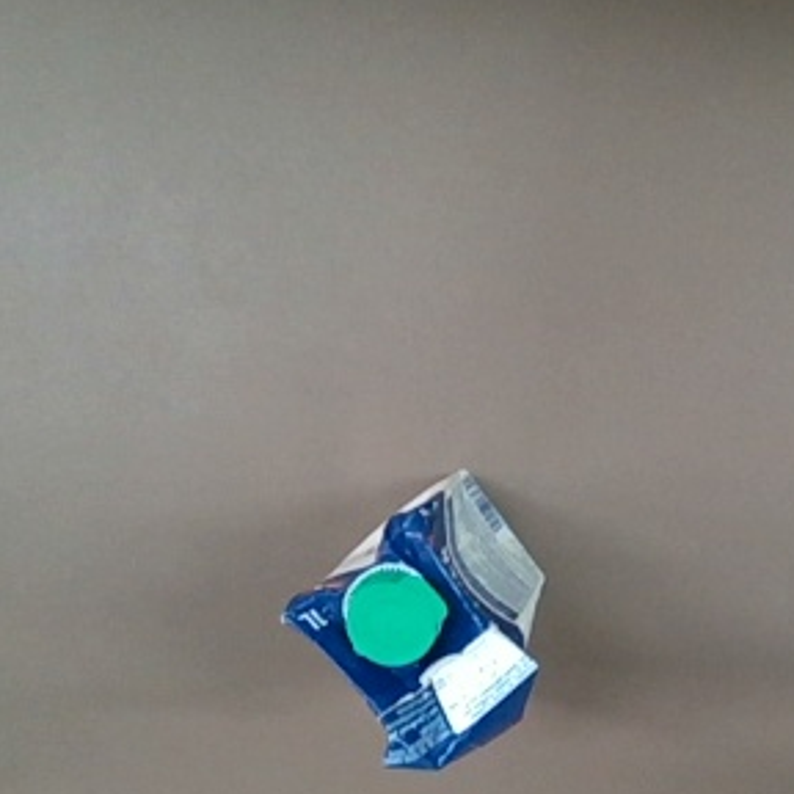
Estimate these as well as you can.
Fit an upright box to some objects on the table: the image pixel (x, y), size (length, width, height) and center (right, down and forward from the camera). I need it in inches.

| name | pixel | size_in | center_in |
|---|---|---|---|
| blue milk carton | [431, 616] | [3.1, 2.7, 7.5] | [0.9, 3.3, 17.7] |

